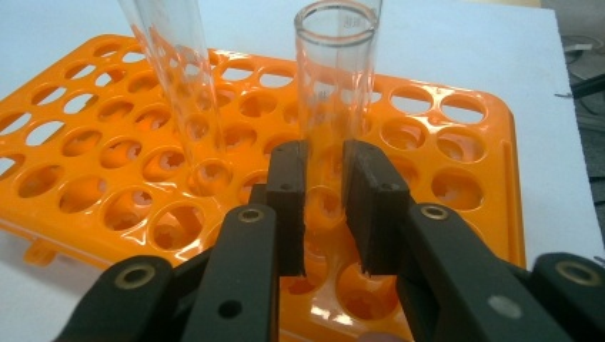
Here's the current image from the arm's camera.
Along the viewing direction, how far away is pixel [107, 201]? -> 0.116 metres from the camera.
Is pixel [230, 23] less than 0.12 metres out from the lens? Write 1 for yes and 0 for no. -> 0
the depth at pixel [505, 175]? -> I'd estimate 0.115 metres.
